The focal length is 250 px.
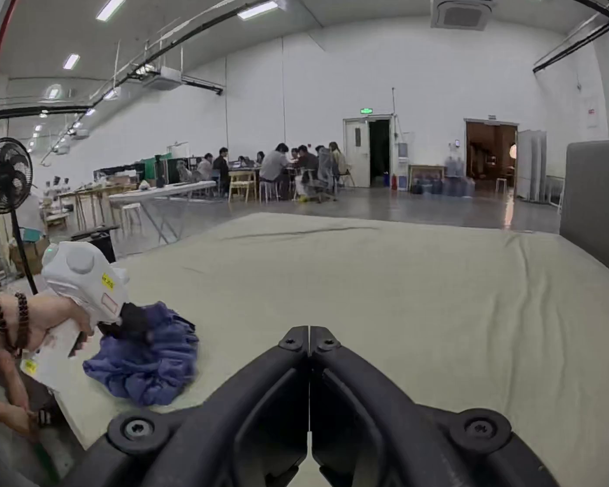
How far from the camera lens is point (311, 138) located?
7096mm

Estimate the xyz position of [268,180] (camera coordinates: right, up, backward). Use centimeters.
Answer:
(-74.5, 127.6, -491.2)

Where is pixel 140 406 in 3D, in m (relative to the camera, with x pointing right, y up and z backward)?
(-0.262, -0.271, -0.287)

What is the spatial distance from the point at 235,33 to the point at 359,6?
157.21 inches

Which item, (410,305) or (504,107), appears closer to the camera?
(410,305)

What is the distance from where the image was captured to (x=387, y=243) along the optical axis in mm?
988

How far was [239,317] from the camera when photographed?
55.4 centimetres

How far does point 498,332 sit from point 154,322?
681 mm

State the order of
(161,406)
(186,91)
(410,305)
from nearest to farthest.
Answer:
(161,406) → (410,305) → (186,91)

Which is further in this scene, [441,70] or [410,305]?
[441,70]

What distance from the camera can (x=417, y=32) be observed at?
4727 mm

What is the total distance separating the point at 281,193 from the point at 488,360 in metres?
5.171

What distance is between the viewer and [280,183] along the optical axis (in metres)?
5.154

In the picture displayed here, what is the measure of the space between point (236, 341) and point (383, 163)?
737.9 cm

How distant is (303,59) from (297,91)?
1.106 metres

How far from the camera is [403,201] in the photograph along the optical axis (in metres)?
4.914

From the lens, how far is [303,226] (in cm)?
127.1

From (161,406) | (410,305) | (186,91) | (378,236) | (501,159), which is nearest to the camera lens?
(161,406)

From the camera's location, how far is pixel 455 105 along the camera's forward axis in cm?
513.1

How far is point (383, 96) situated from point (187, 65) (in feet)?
25.770

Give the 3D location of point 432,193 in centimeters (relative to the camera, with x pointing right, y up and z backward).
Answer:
(324.4, 121.9, -564.8)

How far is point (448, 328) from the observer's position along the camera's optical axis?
0.453 meters

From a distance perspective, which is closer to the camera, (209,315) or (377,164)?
(209,315)
